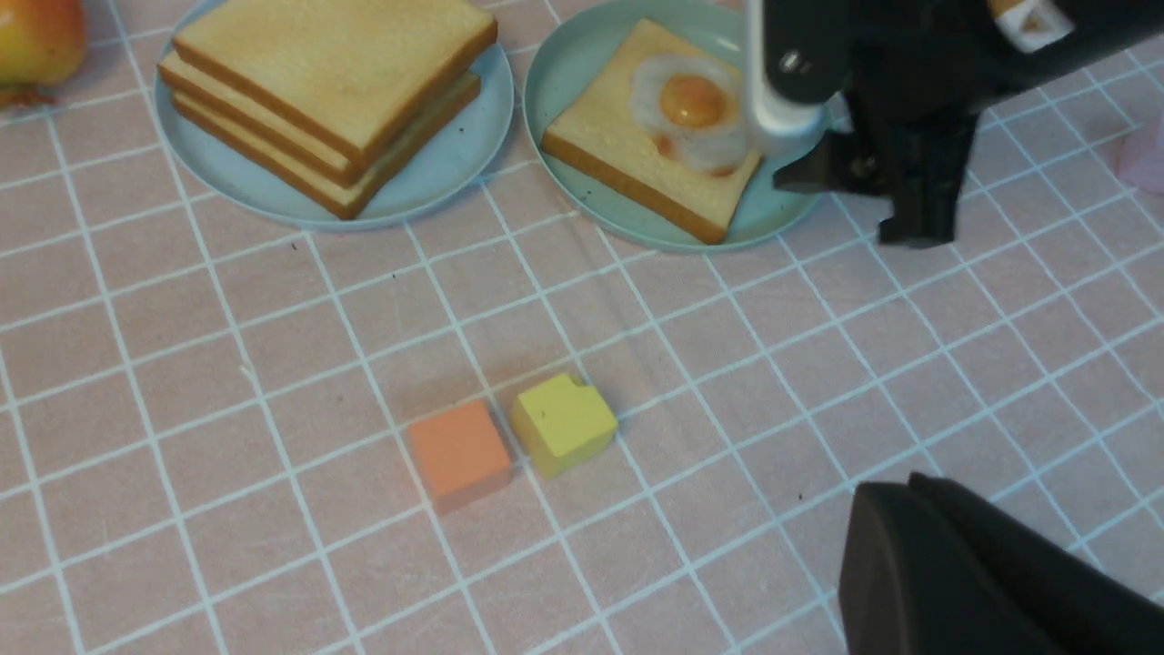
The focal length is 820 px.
is the orange block at (x=455, y=439) narrow enough for a gripper opening of 0.62 inches? (yes/no) no
left or right: which way does the toast slice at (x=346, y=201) go to reach the mint-green plate at (x=576, y=51)? right
Imagine someone sliding the toast slice over to the fried egg. Right or left, in the image? right
For moving the fried egg to the toast slice, state the direction in the image: up or down. down
To head to the mint-green plate at (x=576, y=51), should the toast slice move down or up in the image? up
Toward which side of the frame must the orange block at (x=455, y=439) be moved to get to the fried egg? Say left or right. right
